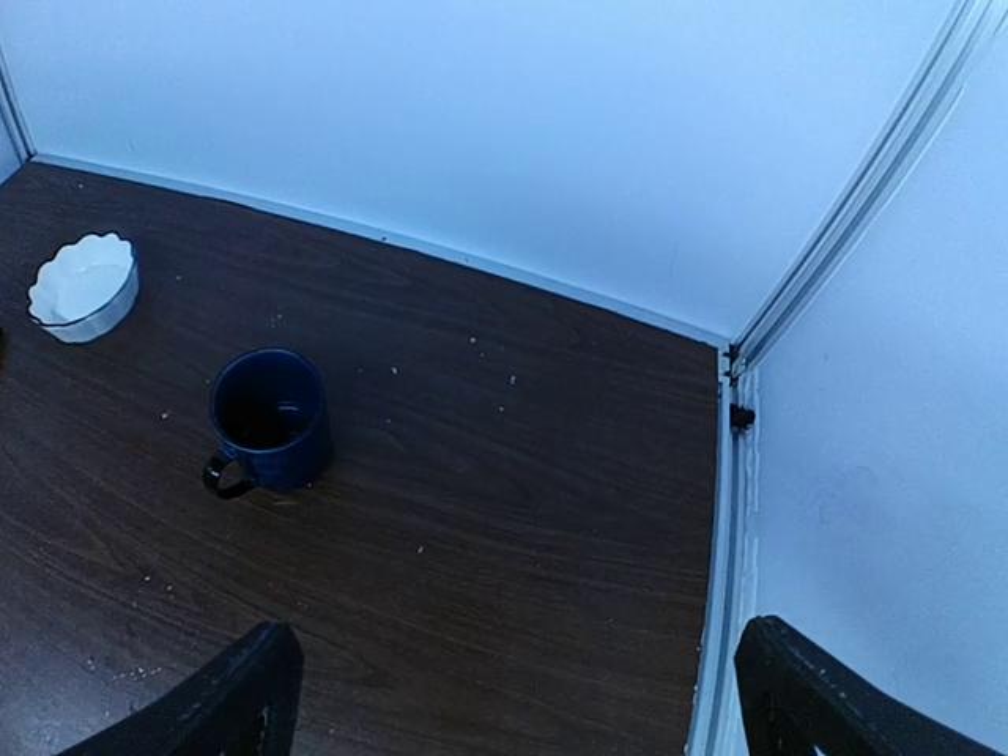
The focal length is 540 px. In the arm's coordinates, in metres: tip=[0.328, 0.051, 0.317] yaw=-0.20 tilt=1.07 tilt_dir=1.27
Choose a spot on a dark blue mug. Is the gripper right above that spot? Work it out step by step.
Dark blue mug: pixel (268, 400)
Where the gripper would land: (443, 702)
Offset right in the image ≈ -0.162 m
Offset up in the image ≈ 0.222 m
Image right, in the arm's axes = (cos(yaw), sin(yaw)) = (cos(-0.20), sin(-0.20)) = (0.980, -0.199)
Image up, in the arm's axes = (-sin(yaw), cos(yaw)) = (0.199, 0.980)
Move = offset right × image right + offset up × image up = -0.162 × (0.980, -0.199) + 0.222 × (0.199, 0.980) = (-0.115, 0.250) m
Goal = tip + move = (0.328, 0.051) + (-0.115, 0.250) = (0.213, 0.301) m
Length of the move = √((-0.115)² + 0.250²) = 0.275 m
Lined up (within 0.02 m)? 0.275 ≥ 0.02, so no
